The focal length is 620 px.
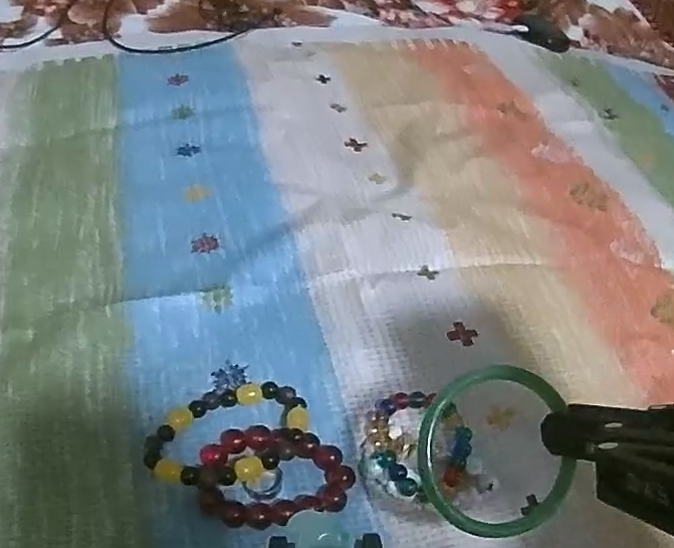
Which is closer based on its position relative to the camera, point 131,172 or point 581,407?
point 581,407

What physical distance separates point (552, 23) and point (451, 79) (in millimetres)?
314

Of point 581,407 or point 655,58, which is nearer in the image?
point 581,407

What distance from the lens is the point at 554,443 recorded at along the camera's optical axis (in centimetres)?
23.9

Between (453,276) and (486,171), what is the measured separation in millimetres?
149

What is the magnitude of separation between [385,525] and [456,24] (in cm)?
69.1

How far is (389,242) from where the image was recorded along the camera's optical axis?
0.432 meters

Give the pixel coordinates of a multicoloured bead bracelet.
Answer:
(398, 448)

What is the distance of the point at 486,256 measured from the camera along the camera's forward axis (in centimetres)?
43.6

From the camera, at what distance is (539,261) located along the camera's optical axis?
443mm

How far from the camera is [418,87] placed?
0.623 metres

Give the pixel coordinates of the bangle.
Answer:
(436, 492)

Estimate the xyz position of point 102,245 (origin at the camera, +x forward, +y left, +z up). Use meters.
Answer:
(0.404, 0.159, 0.024)

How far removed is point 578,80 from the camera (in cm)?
72.2

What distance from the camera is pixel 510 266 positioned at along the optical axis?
0.434 meters

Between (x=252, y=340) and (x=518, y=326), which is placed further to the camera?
(x=518, y=326)

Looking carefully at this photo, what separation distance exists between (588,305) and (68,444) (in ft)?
1.158

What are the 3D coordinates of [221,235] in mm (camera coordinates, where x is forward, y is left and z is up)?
(422, 79, 28)

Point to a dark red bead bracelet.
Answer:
(282, 484)

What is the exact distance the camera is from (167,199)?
1.467ft

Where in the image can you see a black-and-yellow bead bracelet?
[212, 413]
